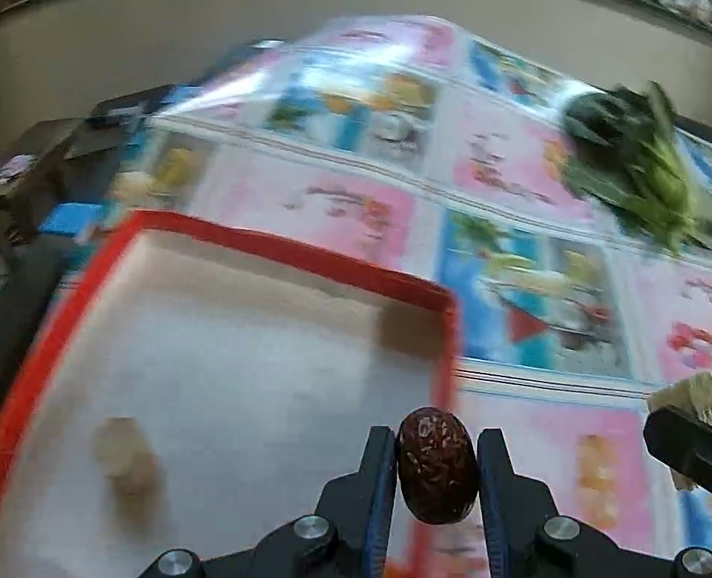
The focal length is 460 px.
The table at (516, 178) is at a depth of 0.329 m.
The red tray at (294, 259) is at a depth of 0.236 m.
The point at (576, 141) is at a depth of 0.368 m.
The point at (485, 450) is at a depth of 0.101 m.
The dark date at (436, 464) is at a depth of 0.100 m.
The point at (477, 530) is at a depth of 0.170 m.
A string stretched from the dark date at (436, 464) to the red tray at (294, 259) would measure 0.155 m.
